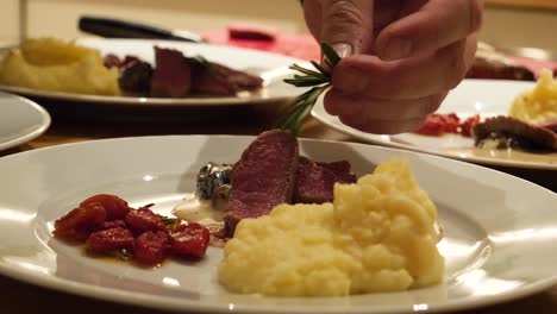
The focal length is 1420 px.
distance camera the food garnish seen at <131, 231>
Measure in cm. 69 cm.
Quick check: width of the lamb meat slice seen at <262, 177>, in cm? 3 cm.
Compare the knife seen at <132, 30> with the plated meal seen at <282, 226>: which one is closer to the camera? The plated meal.
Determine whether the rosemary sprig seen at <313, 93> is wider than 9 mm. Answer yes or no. Yes.
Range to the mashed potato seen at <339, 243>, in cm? 63 cm.
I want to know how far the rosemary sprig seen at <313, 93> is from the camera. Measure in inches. 31 in.
